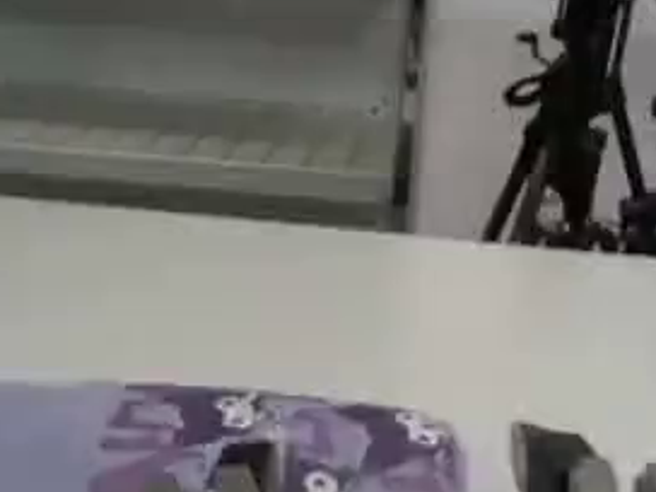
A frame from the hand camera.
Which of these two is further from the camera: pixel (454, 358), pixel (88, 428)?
Pixel (454, 358).
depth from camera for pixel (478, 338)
Around 50.5 centimetres.
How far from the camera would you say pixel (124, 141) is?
Around 117.9 centimetres.
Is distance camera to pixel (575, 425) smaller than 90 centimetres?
Yes.
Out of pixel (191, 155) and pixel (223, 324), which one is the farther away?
Pixel (191, 155).
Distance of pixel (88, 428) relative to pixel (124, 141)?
Around 84.8 centimetres.
